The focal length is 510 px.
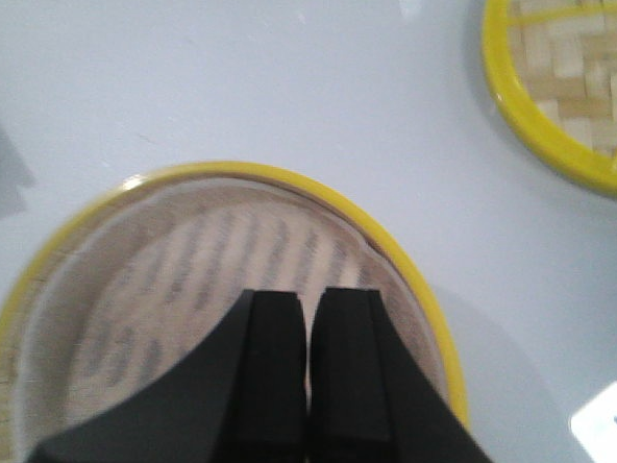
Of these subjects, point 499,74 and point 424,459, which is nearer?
point 424,459

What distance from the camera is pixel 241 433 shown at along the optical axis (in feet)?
0.241

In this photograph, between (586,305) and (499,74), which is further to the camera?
(499,74)

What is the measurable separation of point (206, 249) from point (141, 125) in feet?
0.560

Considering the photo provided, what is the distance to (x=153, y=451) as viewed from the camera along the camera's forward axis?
0.206 ft

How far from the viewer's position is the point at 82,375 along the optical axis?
271 mm

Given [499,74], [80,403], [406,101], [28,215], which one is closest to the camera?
[80,403]

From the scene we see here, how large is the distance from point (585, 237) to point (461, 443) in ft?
0.988

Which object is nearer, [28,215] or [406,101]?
[406,101]

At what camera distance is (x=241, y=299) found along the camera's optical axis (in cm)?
10.8

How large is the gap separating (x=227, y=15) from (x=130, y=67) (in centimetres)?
9.0

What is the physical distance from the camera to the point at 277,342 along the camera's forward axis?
0.095 m

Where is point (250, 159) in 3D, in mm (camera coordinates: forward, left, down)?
(378, 43, -54)

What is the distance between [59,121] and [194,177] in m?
0.205

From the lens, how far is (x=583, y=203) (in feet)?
1.091

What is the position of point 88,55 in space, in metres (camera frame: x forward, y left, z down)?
(0.422, 0.183, -0.146)

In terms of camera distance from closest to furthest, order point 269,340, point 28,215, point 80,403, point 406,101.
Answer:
point 269,340
point 80,403
point 406,101
point 28,215

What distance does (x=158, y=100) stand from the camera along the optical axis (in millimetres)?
402

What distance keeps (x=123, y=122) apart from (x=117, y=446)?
37.8 centimetres

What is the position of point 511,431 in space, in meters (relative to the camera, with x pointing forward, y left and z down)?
(0.310, -0.120, 0.118)

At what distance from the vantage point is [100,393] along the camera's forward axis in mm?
268

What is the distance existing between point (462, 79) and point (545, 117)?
0.216ft

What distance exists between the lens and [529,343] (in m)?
0.319
